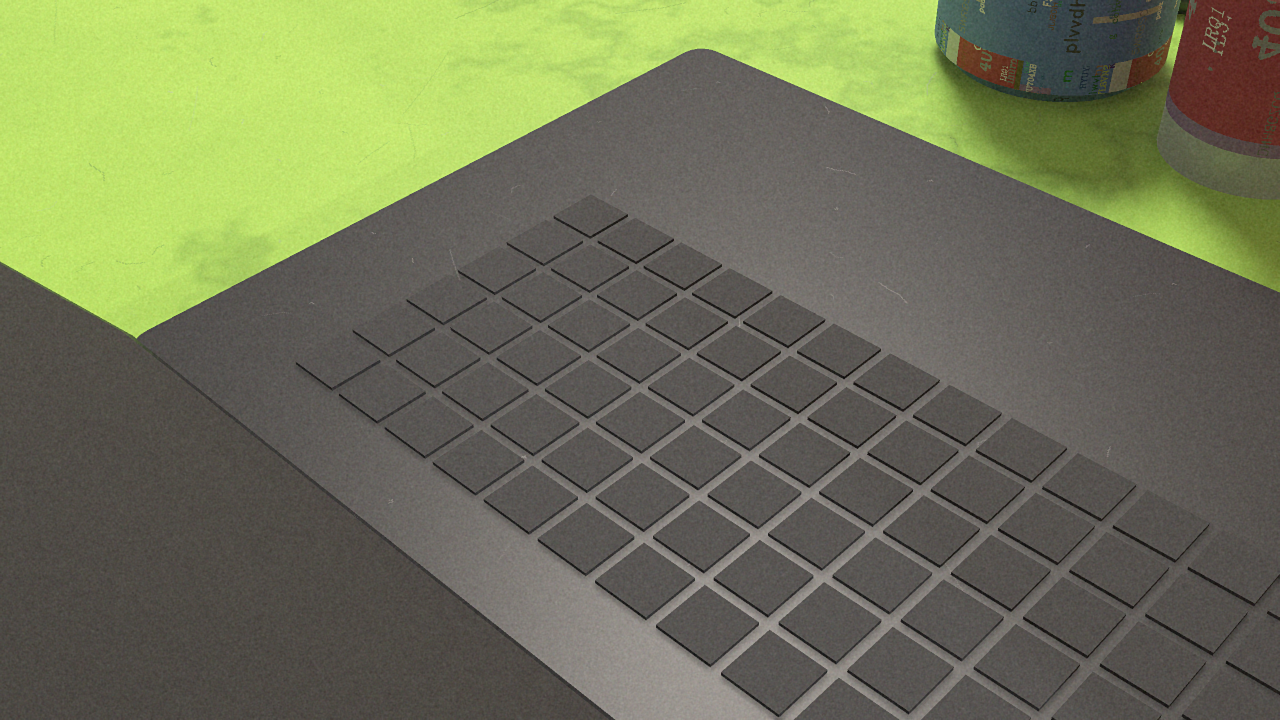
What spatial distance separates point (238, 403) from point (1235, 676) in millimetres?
248

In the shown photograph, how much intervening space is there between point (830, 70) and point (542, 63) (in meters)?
0.11

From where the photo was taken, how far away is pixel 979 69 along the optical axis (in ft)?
1.72

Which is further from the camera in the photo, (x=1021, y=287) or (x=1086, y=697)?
(x=1021, y=287)

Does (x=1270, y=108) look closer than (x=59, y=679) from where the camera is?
No

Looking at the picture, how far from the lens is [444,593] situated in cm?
31.6

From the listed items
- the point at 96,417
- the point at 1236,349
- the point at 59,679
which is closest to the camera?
the point at 59,679

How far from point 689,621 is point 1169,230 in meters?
0.23

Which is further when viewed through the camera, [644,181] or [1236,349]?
[644,181]

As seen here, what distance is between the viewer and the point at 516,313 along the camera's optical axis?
413 mm

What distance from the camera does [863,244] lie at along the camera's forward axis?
43.7 centimetres

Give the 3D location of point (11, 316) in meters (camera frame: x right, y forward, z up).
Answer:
(-0.121, 0.286, 0.008)

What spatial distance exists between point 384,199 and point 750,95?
129mm

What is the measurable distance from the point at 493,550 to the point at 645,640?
4.4cm

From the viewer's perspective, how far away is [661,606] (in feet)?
1.08

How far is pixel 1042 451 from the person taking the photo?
36.6 centimetres

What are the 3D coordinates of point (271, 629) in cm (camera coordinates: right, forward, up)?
(-4.4, 17.8, -3.2)

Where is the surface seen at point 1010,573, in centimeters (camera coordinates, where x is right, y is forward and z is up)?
(8.4, 33.5, -4.8)

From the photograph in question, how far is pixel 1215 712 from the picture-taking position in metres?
0.30

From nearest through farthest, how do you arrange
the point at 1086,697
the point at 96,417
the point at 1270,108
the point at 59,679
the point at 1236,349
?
the point at 59,679
the point at 96,417
the point at 1086,697
the point at 1236,349
the point at 1270,108

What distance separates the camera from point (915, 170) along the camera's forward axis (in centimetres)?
46.8

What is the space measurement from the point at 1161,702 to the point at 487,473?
0.16 metres

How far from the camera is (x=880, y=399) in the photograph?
1.257 ft
